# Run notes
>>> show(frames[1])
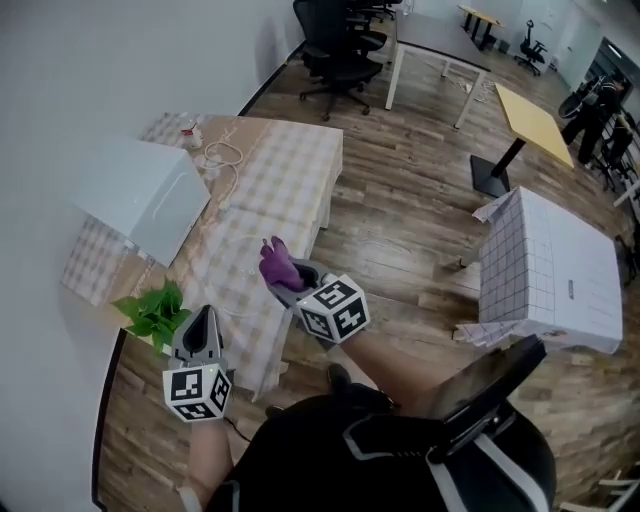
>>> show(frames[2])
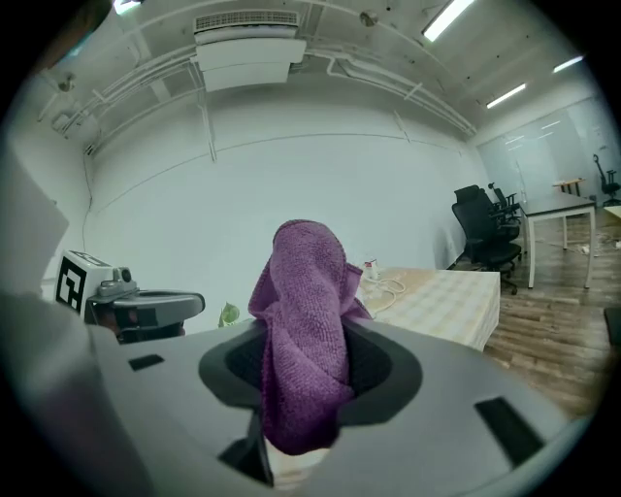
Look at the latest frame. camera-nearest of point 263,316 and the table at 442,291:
Point 263,316.
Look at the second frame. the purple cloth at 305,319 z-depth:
0.078 m.
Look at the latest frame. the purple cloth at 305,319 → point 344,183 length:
1.506 m.
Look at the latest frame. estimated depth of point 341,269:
0.100 m.
